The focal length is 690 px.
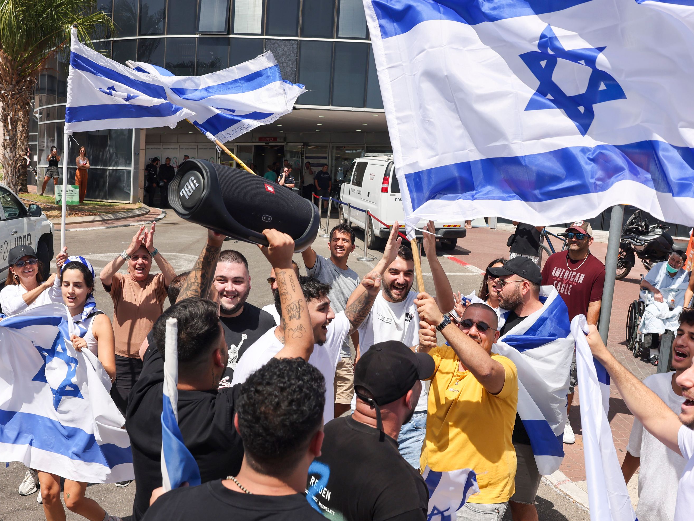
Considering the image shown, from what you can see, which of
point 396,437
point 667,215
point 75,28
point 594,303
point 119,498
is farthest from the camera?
point 75,28

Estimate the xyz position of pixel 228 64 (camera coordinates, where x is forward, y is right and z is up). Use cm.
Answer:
(2477, -415, 690)

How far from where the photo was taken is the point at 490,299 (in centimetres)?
506

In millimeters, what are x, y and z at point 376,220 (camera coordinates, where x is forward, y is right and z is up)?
(17468, 750, 1021)

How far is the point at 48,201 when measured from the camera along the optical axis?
24392mm

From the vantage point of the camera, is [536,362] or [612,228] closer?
[536,362]

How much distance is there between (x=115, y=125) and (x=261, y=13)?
19795 millimetres

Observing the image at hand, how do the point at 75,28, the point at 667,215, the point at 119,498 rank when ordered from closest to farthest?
the point at 667,215 → the point at 119,498 → the point at 75,28

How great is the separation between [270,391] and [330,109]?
22787mm

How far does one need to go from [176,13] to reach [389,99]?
23882 mm

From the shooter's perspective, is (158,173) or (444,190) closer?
(444,190)

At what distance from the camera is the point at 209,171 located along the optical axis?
274 centimetres

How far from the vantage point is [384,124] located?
27841mm

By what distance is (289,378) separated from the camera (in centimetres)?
202

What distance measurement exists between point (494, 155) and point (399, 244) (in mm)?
1019

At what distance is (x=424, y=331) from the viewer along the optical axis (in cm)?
338

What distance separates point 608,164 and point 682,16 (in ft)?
2.67

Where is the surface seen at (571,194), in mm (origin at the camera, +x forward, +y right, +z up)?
(3503, 1164, 340)

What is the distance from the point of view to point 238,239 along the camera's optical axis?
119 inches

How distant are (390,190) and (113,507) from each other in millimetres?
12856

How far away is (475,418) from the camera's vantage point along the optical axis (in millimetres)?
3464

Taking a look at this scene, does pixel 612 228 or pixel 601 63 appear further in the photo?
pixel 612 228

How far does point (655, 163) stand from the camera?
3.52 metres
